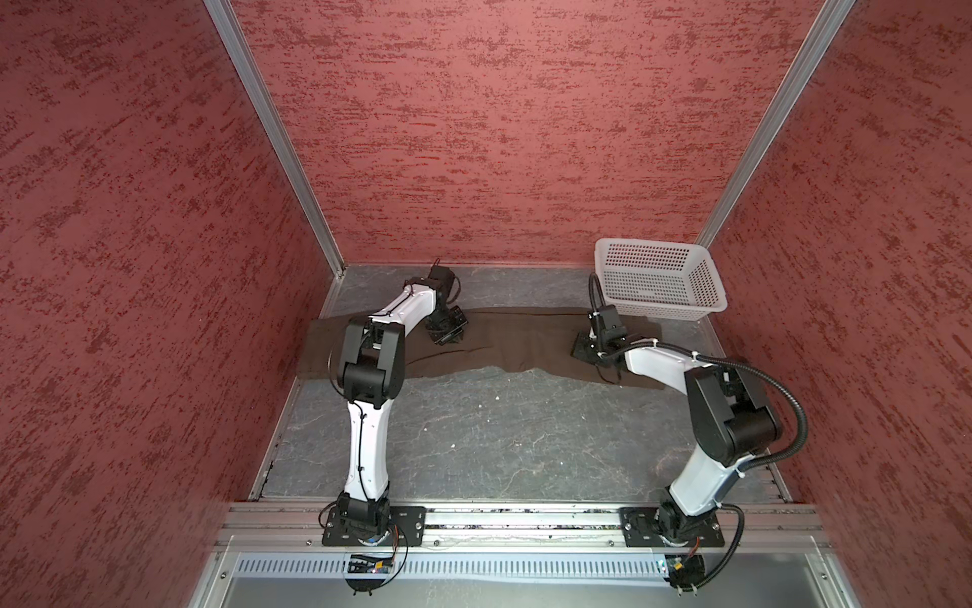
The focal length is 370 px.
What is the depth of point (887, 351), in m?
0.637
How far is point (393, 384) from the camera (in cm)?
59.8
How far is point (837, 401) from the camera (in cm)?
72.8
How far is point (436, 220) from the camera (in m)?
1.126
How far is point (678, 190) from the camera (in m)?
1.051
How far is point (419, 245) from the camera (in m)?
1.205
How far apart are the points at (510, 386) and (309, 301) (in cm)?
64.9
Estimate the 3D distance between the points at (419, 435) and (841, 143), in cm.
108.4
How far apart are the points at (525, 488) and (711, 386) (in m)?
0.483
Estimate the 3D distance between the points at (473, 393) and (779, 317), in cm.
76.8
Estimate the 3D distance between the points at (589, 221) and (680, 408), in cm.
58.1
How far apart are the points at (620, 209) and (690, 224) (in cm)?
24.3
